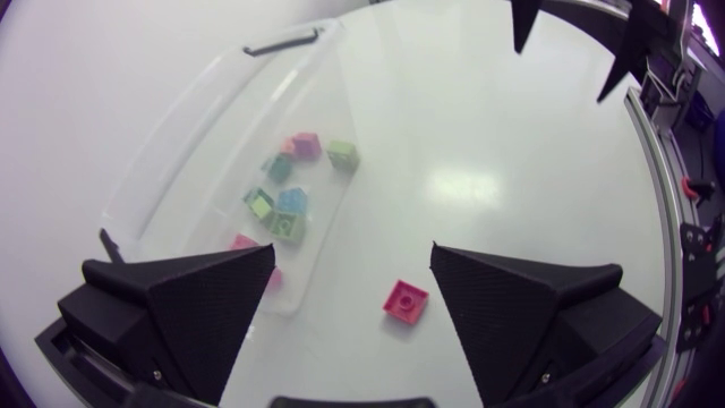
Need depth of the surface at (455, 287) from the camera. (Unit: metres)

About 0.084 metres.

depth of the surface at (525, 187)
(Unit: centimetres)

About 25.0 centimetres.

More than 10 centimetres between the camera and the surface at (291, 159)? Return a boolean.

True

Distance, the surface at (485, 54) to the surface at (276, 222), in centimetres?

About 47.9 centimetres.

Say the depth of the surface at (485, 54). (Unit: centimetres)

About 40.8 centimetres.

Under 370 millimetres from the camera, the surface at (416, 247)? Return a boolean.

True

